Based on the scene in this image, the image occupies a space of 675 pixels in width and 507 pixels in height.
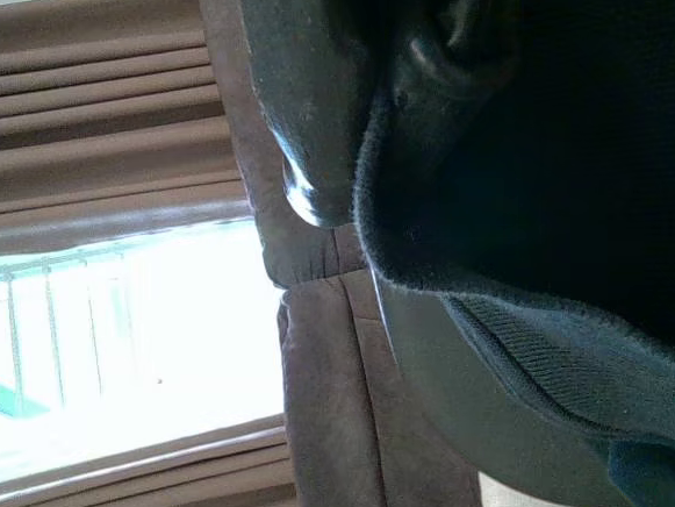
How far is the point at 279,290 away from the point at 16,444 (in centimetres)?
84.8

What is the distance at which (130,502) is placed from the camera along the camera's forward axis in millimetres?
1093

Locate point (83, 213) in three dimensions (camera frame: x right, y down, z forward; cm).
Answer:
(-60.2, -9.6, 109.1)

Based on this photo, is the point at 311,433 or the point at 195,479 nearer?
the point at 311,433

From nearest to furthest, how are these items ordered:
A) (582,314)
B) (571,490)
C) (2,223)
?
(582,314)
(571,490)
(2,223)

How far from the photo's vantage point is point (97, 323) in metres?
1.22

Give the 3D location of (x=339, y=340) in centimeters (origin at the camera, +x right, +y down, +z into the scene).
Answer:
(0.5, 16.6, 88.5)

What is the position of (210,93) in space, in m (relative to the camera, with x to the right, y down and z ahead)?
(-0.312, -0.395, 1.132)

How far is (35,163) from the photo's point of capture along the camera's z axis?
107.9 centimetres

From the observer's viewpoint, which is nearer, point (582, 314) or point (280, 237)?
point (582, 314)

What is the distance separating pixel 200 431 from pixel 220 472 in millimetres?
109

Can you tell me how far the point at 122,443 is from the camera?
3.732 ft

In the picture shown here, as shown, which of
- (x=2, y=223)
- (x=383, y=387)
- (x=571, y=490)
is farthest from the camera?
(x=2, y=223)

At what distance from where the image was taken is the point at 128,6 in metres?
1.11

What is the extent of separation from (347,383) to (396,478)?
188 millimetres

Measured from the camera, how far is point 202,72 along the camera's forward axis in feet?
3.71

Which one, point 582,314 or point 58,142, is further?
point 58,142

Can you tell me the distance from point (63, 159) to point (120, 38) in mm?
327

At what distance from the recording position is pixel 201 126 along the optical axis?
1.13 m

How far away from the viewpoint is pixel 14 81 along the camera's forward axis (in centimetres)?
109.5

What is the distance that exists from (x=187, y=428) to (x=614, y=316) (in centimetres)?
124.4

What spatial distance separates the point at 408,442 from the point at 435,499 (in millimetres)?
103

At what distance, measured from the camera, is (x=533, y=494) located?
0.937ft
